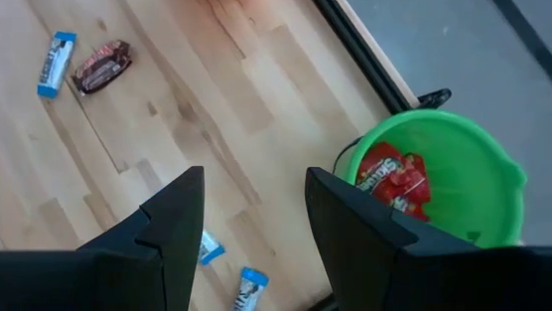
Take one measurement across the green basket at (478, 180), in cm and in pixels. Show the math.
True span ≈ 15.6 cm
Edges: (371, 131), (523, 209)
Span in the image = √((523 − 371)² + (209 − 131)²) = 171 px
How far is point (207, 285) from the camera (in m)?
0.42
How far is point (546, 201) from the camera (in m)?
1.24
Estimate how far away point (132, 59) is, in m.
0.45
